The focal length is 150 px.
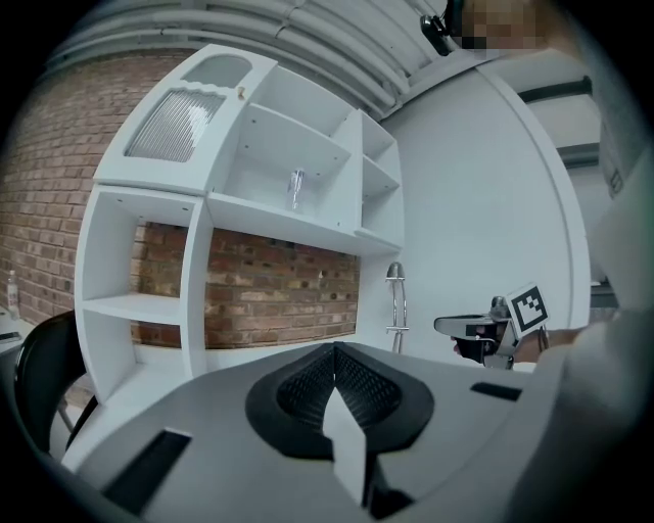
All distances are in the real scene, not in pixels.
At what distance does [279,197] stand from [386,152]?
0.639 m

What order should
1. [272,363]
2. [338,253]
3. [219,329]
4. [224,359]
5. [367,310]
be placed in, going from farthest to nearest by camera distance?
[338,253]
[367,310]
[219,329]
[224,359]
[272,363]

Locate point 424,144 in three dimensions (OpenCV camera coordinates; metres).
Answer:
(0.693, -0.865, 0.856)

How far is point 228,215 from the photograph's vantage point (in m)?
0.350

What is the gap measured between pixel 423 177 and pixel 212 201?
1.167 m

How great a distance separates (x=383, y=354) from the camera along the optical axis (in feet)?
0.279

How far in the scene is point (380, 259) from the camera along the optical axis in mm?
719

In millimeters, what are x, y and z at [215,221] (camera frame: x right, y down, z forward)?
(-344, -126, 395)

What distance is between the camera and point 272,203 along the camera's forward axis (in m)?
0.566

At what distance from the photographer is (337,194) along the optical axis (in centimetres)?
55.1

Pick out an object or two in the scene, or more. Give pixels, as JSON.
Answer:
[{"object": "lamp", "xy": [395, 305]}]

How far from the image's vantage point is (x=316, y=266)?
746 millimetres

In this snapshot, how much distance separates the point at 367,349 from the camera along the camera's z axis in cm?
9.4

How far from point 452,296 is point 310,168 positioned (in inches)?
37.34

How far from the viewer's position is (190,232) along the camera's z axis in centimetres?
23.8

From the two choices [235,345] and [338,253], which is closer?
[235,345]

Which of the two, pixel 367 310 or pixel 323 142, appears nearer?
pixel 323 142

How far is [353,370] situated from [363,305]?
72.7 centimetres
